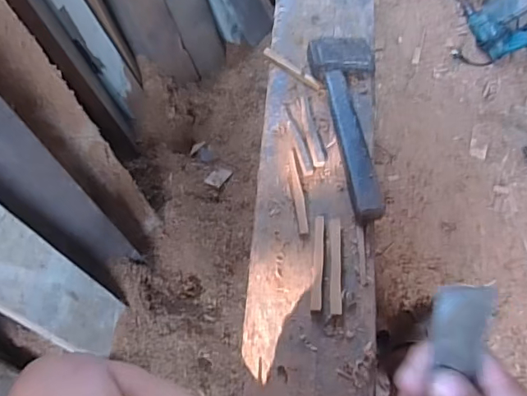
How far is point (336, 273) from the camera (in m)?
0.68
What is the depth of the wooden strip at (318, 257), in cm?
68.7
